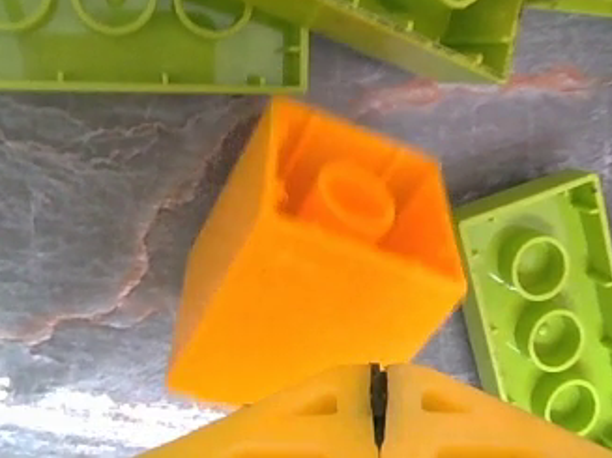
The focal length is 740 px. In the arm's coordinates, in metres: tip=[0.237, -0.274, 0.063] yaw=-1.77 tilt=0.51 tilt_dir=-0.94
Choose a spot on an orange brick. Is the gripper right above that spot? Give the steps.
Orange brick: at (326, 262)
Spot straight below the gripper: (343, 364)
Offset right in the picture ≈ -0.004 m
Offset up in the picture ≈ 0.016 m
Picture right, in the arm's axes = (cos(yaw), sin(yaw)) = (cos(-1.77), sin(-1.77)) = (-0.198, -0.980)
Picture up, in the arm's axes = (-sin(yaw), cos(yaw)) = (0.980, -0.198)
Move = offset right × picture right + offset up × picture up = -0.004 × (-0.198, -0.980) + 0.016 × (0.980, -0.198) = (0.016, 0.001) m
Goal = tip + move = (0.237, -0.274) + (0.016, 0.001) = (0.253, -0.273) m
Length of the move = √(0.016² + 0.001²) = 0.016 m
Lined up (within 0.02 m)? 0.016 < 0.02, so yes
